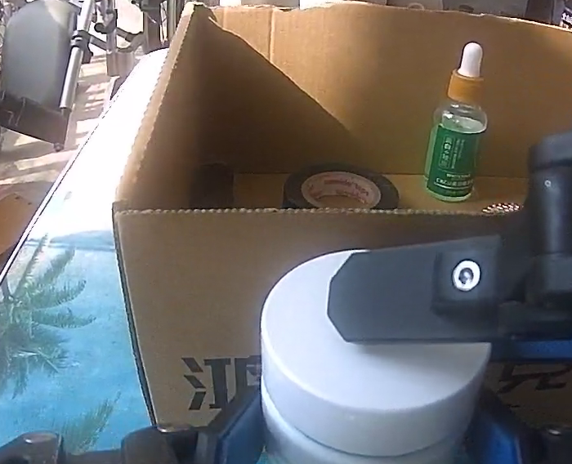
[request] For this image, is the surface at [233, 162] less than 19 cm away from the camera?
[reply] no
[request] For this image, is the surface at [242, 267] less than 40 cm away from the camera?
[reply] yes
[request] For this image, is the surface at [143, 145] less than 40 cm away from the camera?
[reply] yes
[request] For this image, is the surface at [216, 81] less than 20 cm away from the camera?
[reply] no
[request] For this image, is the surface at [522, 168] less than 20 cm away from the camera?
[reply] no
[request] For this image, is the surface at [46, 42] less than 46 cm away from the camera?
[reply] no
